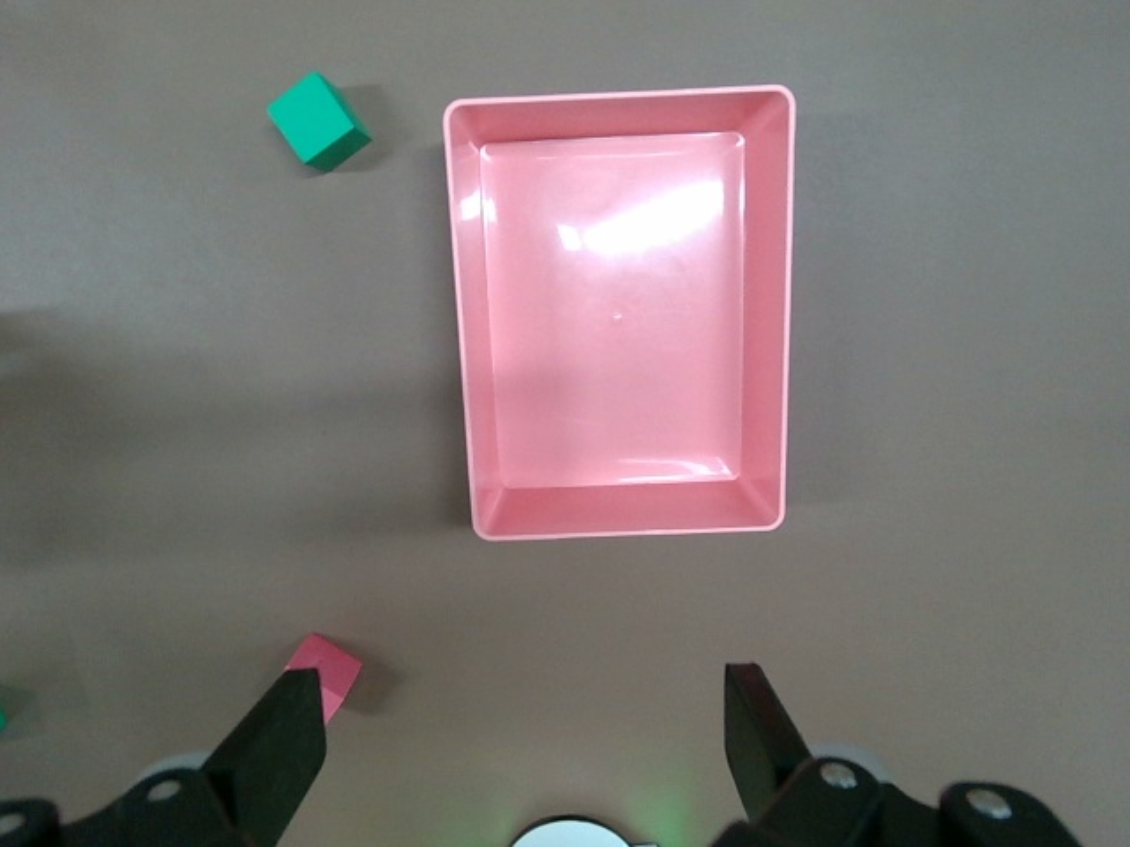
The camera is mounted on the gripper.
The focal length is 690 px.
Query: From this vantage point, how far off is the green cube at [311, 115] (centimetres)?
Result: About 51.4 cm from the camera.
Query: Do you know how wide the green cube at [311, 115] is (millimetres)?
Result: The green cube at [311, 115]: about 54 mm.
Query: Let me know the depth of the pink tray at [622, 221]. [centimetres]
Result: Looks like 57.5 cm.
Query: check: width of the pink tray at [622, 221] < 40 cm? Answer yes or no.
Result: yes
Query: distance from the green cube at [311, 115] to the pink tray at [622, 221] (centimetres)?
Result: Estimated: 25.6 cm.
